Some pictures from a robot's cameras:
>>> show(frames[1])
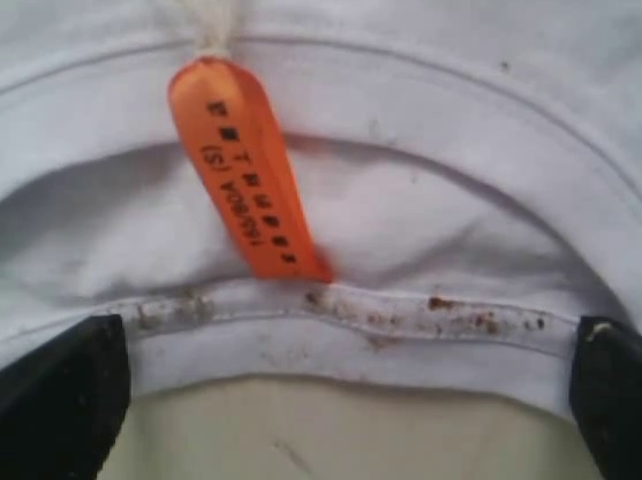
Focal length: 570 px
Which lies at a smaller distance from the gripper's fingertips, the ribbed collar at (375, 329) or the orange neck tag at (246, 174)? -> The ribbed collar.
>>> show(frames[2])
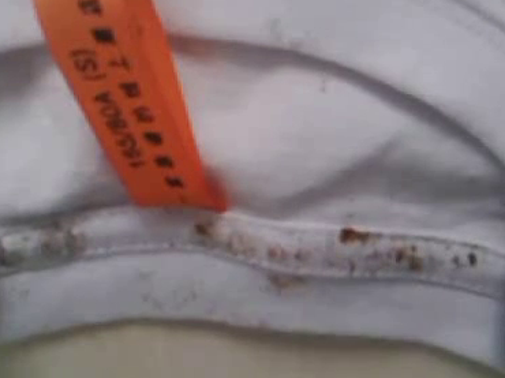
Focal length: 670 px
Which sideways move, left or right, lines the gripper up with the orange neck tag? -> Left.
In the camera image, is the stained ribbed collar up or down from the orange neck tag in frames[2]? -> Down.
